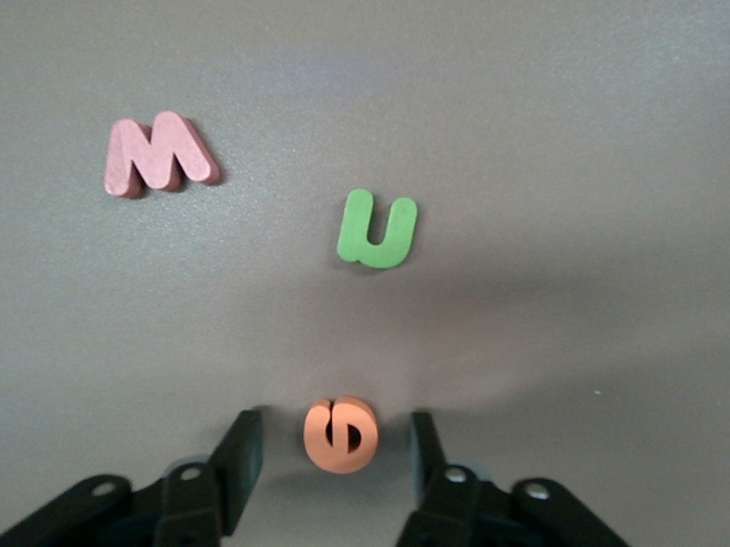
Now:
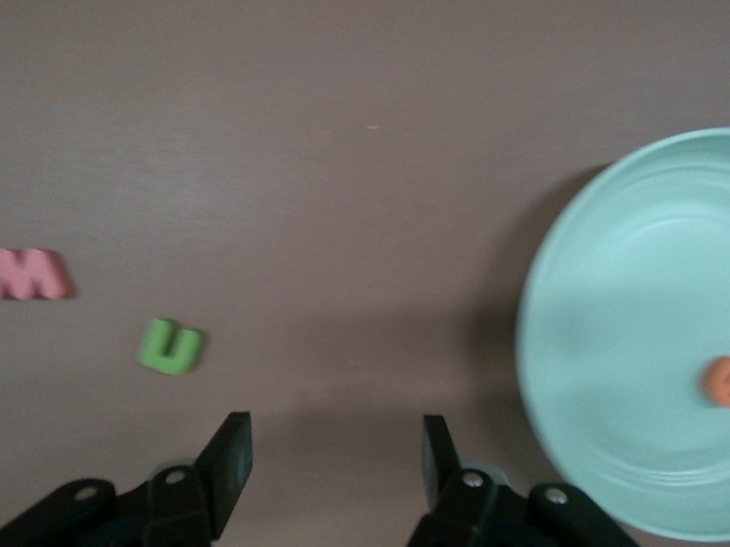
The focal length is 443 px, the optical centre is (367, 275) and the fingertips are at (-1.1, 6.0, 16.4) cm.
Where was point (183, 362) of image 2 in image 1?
[399, 247]
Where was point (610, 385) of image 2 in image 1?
out of view
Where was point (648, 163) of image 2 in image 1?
out of view
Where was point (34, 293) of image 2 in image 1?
[174, 177]
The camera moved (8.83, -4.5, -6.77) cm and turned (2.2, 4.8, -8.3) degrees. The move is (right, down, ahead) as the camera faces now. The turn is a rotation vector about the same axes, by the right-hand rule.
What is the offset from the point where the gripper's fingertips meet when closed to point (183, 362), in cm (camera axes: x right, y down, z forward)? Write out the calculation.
Match in image 1: (399, 247)
Lens distortion: small
With the camera's turn undone = (399, 247) rotated by (-2.2, -4.8, 8.3) degrees = (364, 266)
Shift in x = 364 − 183 = 181 px
Pixels from centre = 364 − 367 = -3 px
Depth = (focal length × move right − pixels from centre × move ahead) ÷ shift = (443 × 8.83 − (-3) × (-6.77)) ÷ 181 = (3911.69 − 20.31) ÷ 181 = 3891.38 ÷ 181 = 21.5 cm
Right of the camera = (x − centre x) × depth ÷ focal length = (183 − 367) × 21.5 ÷ 443 = -8.9 cm
Down from the camera = (y − centre y) × depth ÷ focal length = (362 − 275) × 21.5 ÷ 443 = 4.2 cm
Offset = (right, down, depth) − fingertips = (-8.9, 4.2, 21.5) − (-1.1, 6.0, 16.4) = (-7.8, -1.8, 5.1) cm
Between the fingers? no
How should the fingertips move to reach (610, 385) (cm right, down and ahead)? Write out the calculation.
Match in image 1: out of view, so can't triangulate
Estimated depth ≈ 22.8 cm
Right of the camera ≈ 12.6 cm
Down from the camera ≈ 5.8 cm
Offset = (right, down, depth) − fingertips = (12.6, 5.8, 22.8) − (-1.1, 6.0, 16.4) = (13.7, -0.2, 6.4) cm
Between the fingers? no
